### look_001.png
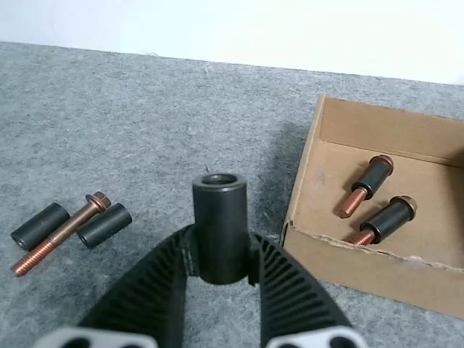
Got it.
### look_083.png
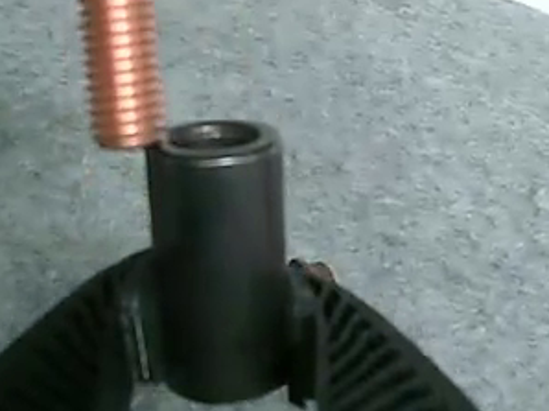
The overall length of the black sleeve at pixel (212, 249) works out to four centimetres.
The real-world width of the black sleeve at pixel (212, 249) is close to two centimetres.
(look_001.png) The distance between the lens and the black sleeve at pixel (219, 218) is eleven centimetres.
